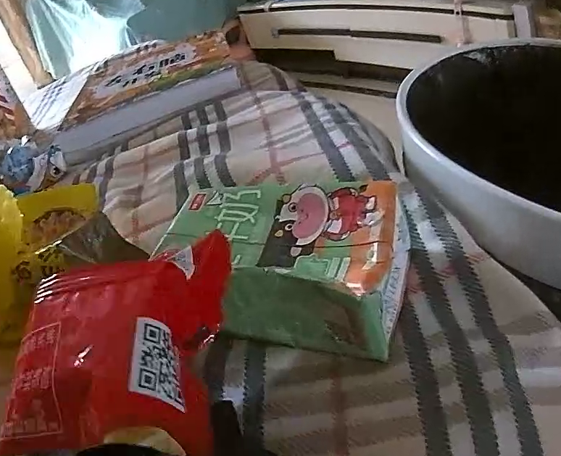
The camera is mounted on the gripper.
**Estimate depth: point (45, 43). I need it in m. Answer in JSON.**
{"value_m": 1.97}

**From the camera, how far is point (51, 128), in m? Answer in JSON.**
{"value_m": 0.45}

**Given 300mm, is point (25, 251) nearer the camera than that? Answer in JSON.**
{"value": true}

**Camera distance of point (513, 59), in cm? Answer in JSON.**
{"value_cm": 25}

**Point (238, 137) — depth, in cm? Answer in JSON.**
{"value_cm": 26}

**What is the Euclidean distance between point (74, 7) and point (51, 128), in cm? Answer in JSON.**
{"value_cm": 170}

